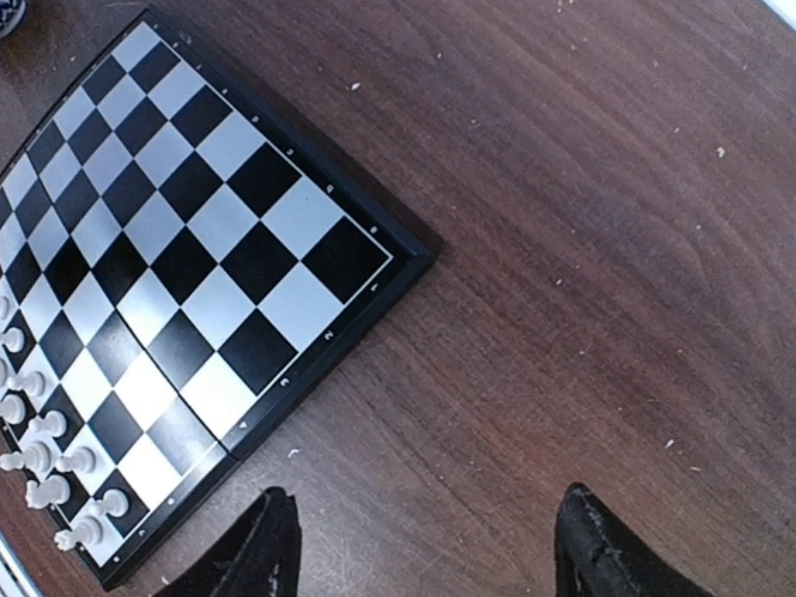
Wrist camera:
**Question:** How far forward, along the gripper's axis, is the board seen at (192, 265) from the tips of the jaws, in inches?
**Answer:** About 5.8 inches, forward only.

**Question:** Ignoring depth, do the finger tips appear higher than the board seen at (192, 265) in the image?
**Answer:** No.

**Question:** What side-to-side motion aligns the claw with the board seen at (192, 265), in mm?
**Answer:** It's 120 millimetres to the left.

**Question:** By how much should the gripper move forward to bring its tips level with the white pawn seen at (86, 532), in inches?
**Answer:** The white pawn seen at (86, 532) is 2.1 inches ahead.

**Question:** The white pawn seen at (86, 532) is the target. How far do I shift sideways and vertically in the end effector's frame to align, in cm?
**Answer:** In gripper coordinates, pointing the fingers straight at the white pawn seen at (86, 532) calls for a shift of 19.2 centimetres to the left and 13.9 centimetres down.

